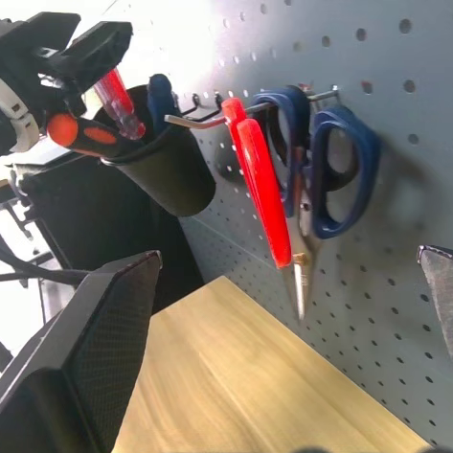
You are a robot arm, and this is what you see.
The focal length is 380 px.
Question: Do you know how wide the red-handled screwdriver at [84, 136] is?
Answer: 2.5 cm

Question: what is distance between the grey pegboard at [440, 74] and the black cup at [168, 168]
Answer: 23.8 cm

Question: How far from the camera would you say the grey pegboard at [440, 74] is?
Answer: 15.9 cm

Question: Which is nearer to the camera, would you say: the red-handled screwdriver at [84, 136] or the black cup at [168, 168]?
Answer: the red-handled screwdriver

